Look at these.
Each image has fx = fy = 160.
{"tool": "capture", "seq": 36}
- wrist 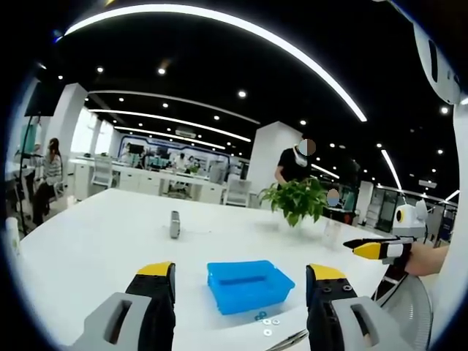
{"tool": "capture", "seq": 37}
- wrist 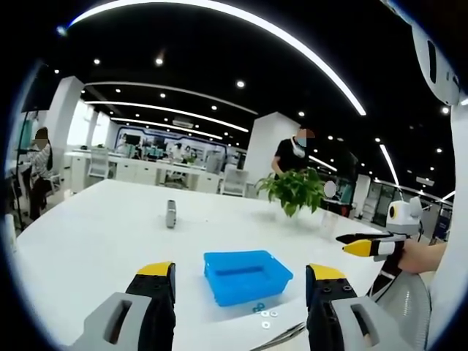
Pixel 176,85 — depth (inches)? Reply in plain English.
It's about 108.0 inches away.
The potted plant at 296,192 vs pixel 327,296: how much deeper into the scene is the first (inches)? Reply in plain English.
25.7 inches.
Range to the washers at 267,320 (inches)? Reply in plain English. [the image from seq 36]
8.5 inches or so.
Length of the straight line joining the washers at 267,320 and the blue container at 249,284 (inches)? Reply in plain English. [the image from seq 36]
4.7 inches or so.
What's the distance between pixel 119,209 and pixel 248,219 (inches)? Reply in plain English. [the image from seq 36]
Roughly 29.9 inches.
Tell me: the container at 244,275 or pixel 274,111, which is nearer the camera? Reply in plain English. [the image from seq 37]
It's the container at 244,275.
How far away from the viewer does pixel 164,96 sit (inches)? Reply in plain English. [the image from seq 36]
The depth is 114.0 inches.
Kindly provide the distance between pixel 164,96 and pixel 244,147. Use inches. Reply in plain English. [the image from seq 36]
Straight line: 123.0 inches.
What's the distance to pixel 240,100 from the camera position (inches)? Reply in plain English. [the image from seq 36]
117.8 inches, roughly.
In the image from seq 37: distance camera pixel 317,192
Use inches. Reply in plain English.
Pixel 317,192 sits about 28.9 inches away.
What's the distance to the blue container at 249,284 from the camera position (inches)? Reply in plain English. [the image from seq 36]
Somewhere near 13.0 inches.
